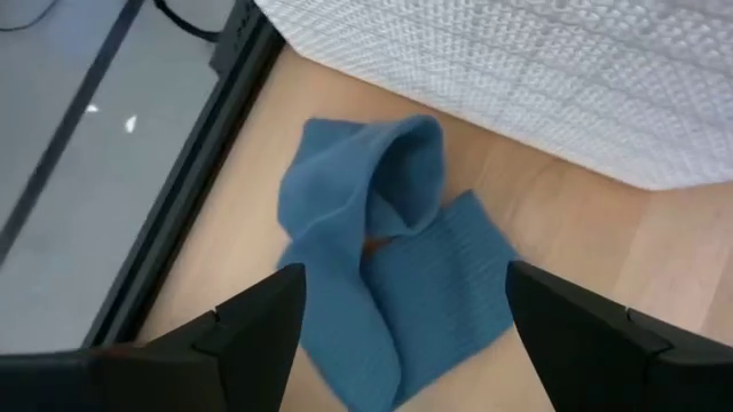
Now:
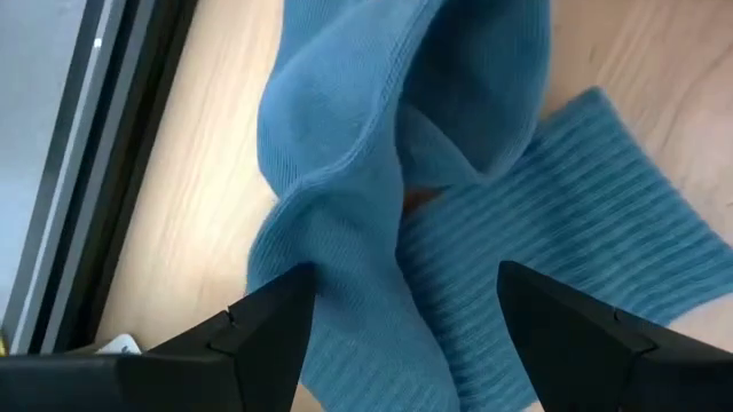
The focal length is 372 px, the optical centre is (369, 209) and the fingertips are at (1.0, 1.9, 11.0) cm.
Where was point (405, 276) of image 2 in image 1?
[367, 286]
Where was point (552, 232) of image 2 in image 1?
[451, 267]
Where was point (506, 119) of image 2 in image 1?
[423, 203]
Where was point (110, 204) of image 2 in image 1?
[176, 232]
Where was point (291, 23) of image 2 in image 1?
[308, 145]
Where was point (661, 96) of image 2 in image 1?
[508, 196]
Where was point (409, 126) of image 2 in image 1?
[372, 200]
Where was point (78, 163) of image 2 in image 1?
[165, 196]
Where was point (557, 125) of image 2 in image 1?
[451, 208]
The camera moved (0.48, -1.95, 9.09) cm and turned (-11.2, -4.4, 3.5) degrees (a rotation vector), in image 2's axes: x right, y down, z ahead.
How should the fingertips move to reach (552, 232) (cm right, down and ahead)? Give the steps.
Same point in image 1: (451, 267)
Lens distortion: small
Corrected for the turn = (451, 267) rotated by (11.2, 4.4, -3.5) degrees = (482, 188)
Shift in x = 482 − 552 = -70 px
Pixels from centre = 482 − 369 = 113 px
Depth = (focal length × move right − pixels from centre × move ahead) ÷ shift = (372 × 0.48 − 113 × 9.09) ÷ (-70) = (178.56 − 1027.17) ÷ (-70) = -848.61 ÷ (-70) = 12.1 cm
Right of the camera = (x − centre x) × depth ÷ focal length = (552 − 369) × 12.1 ÷ 372 = 6.0 cm
Down from the camera = (y − centre y) × depth ÷ focal length = (232 − 209) × 12.1 ÷ 372 = 0.7 cm
Offset = (right, down, depth) − fingertips = (6.0, 0.7, 12.1) − (1.0, 1.9, 11.0) = (5.0, -1.2, 1.1) cm
Would closing now pinch that exact spot? no
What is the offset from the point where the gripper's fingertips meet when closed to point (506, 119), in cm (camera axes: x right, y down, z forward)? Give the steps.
Same point in image 1: (423, 203)
Lens distortion: small
Corrected for the turn = (423, 203) rotated by (11.2, 4.4, -3.5) degrees = (452, 124)
Shift in x = 452 − 506 = -54 px
Pixels from centre = 452 − 369 = 83 px
Depth = (focal length × move right − pixels from centre × move ahead) ÷ shift = (372 × 0.48 − 83 × 9.09) ÷ (-54) = (178.56 − 754.47) ÷ (-54) = -575.91 ÷ (-54) = 10.7 cm
Right of the camera = (x − centre x) × depth ÷ focal length = (506 − 369) × 10.7 ÷ 372 = 3.9 cm
Down from the camera = (y − centre y) × depth ÷ focal length = (119 − 209) × 10.7 ÷ 372 = -2.6 cm
Offset = (right, down, depth) − fingertips = (3.9, -2.6, 10.7) − (1.0, 1.9, 11.0) = (2.9, -4.5, -0.3) cm
Would closing now pinch that exact spot? no
